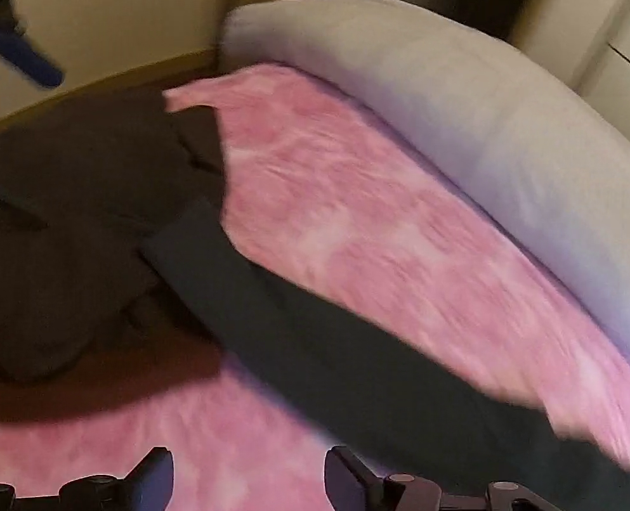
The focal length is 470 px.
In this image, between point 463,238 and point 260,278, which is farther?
point 463,238

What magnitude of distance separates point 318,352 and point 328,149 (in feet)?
1.006

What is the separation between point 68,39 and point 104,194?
1.091m

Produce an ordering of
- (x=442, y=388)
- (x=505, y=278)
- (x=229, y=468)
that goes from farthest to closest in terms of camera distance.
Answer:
(x=505, y=278) → (x=442, y=388) → (x=229, y=468)

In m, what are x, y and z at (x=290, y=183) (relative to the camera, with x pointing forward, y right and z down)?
(0.481, -0.024, -0.074)

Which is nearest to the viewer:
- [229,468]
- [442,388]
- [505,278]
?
[229,468]

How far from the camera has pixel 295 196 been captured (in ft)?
1.540

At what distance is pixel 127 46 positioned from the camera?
128.3 cm

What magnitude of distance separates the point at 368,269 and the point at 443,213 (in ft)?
0.547

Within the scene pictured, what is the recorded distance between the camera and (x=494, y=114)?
1.986 ft

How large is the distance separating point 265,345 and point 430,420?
0.133 meters

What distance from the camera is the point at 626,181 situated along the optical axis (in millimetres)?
595

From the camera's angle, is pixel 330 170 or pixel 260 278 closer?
pixel 260 278

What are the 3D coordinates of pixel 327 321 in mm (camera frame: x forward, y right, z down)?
(340, 9, 48)

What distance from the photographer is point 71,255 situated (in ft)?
0.898

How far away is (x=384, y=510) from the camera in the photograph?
8.7 cm

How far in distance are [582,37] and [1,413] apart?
6.822 feet

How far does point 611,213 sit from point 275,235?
46.7 centimetres

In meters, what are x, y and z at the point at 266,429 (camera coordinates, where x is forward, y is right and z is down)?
(0.275, -0.029, 0.107)

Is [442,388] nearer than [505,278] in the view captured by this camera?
Yes

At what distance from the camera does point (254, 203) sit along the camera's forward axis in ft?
1.446

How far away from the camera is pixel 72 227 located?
0.944 ft

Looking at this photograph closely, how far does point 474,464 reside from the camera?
30.6 cm
